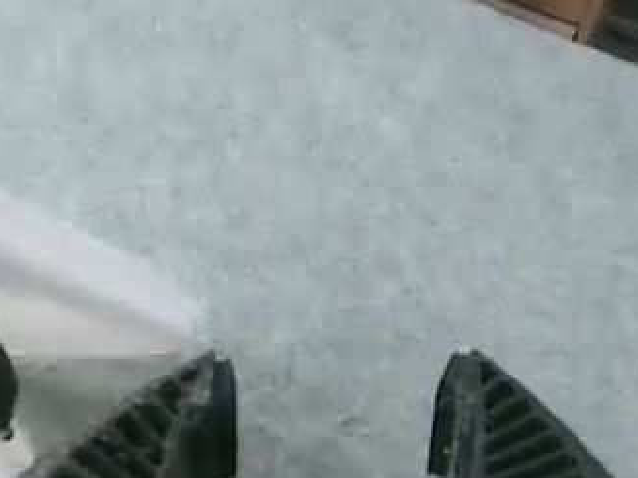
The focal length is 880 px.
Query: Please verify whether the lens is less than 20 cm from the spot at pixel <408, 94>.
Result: no
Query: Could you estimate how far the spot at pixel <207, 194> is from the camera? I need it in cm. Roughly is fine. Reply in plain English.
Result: Its depth is about 41 cm.
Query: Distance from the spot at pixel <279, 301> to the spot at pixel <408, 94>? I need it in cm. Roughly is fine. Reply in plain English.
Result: It comes to 14 cm.
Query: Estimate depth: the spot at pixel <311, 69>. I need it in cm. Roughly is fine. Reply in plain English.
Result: The depth is 47 cm.
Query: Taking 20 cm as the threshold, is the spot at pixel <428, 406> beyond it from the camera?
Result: yes
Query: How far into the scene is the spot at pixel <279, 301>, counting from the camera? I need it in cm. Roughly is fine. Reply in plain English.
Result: Close to 38 cm.
